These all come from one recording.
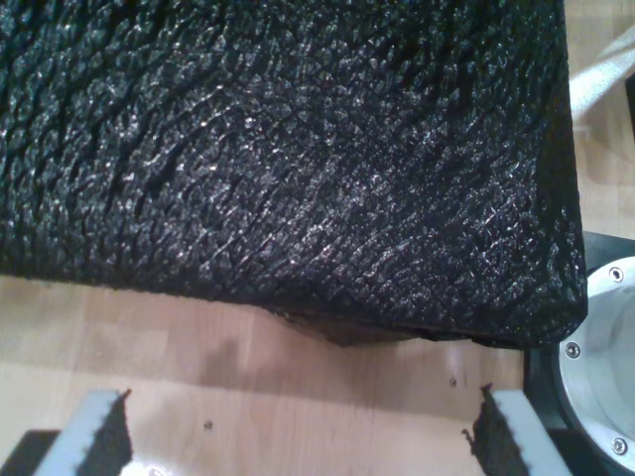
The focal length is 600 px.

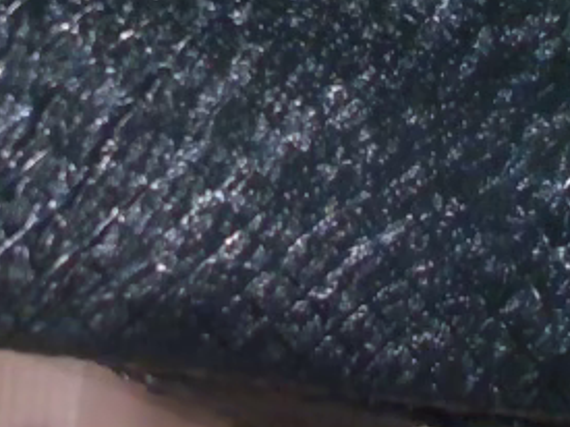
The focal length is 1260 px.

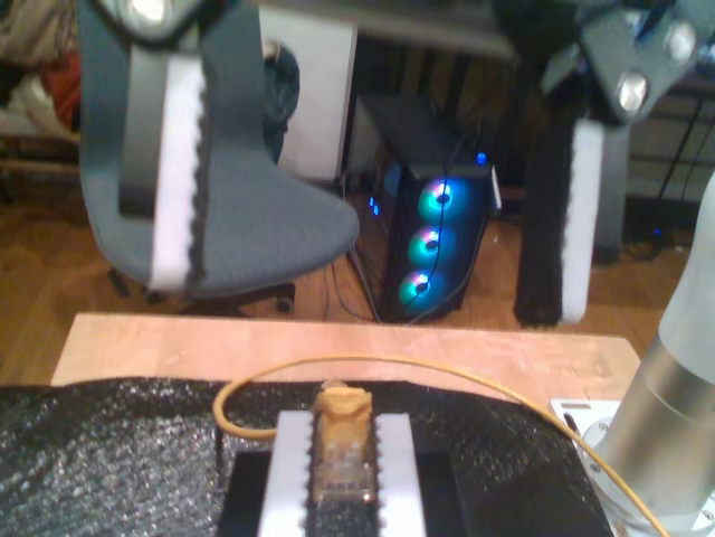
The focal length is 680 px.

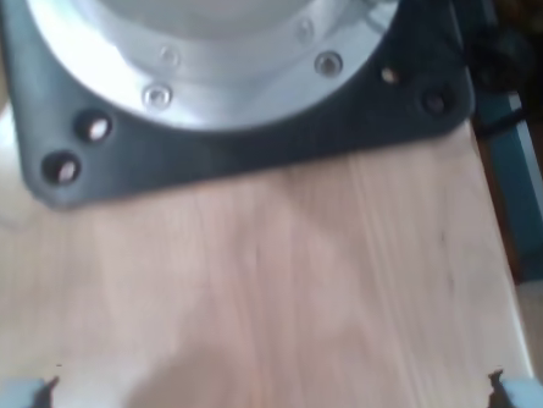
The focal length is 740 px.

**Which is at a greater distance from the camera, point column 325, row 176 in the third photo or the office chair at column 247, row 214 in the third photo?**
Point column 325, row 176 in the third photo

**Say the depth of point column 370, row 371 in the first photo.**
Around 12.7 inches

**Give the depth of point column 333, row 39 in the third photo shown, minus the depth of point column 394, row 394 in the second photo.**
66.3 inches

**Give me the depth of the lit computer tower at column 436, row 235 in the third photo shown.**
Around 70.5 inches

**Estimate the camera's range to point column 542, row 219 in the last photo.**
Around 34.1 inches

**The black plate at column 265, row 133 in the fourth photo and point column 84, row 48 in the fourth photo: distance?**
Around 2.4 inches

